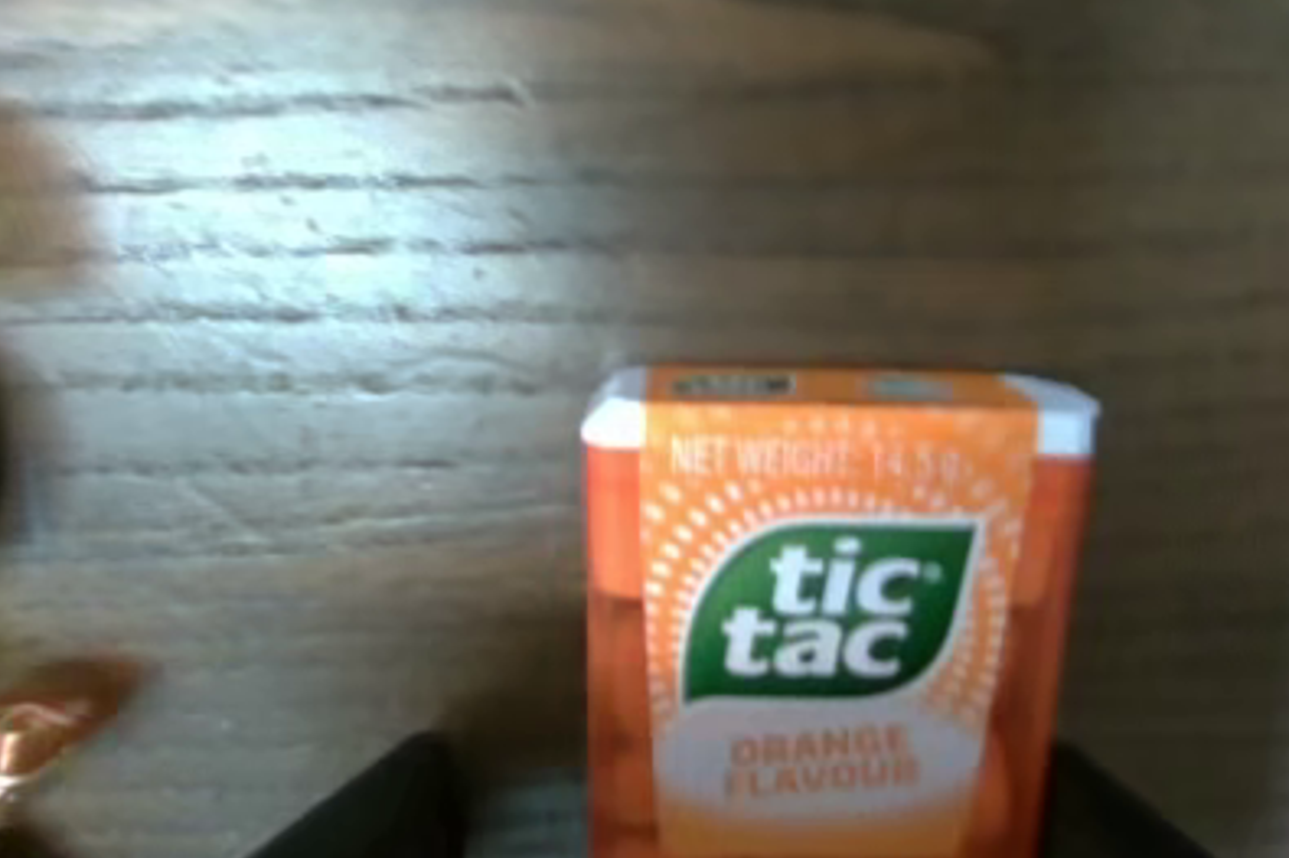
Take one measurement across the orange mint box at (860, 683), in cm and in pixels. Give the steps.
True span ≈ 3.5 cm
Opposite edges: (589, 683), (1055, 683)
Span in the image = 1055 - 589 = 466 px
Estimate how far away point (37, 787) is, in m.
0.09
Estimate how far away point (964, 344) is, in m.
0.09
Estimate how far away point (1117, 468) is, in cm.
9.6
